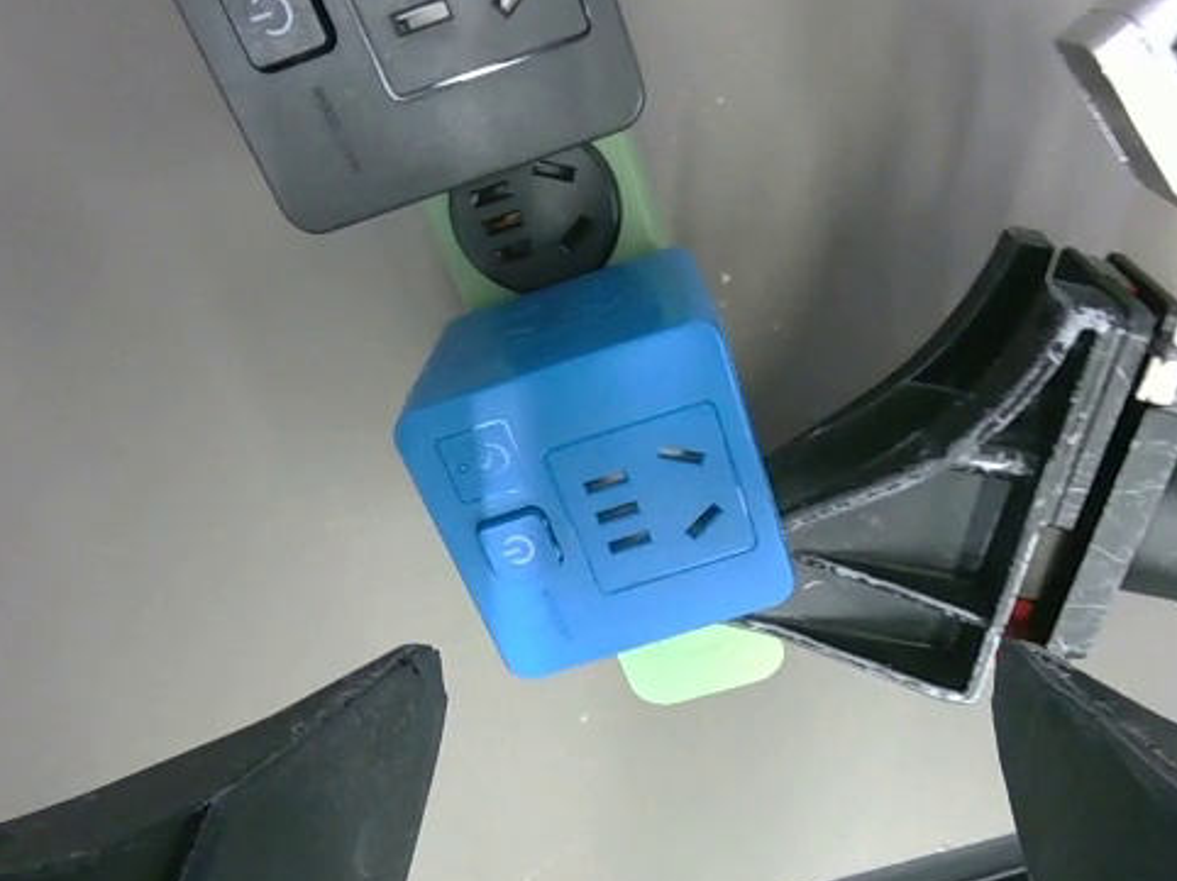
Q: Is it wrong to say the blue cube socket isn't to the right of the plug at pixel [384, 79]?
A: Yes.
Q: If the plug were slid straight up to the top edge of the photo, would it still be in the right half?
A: No.
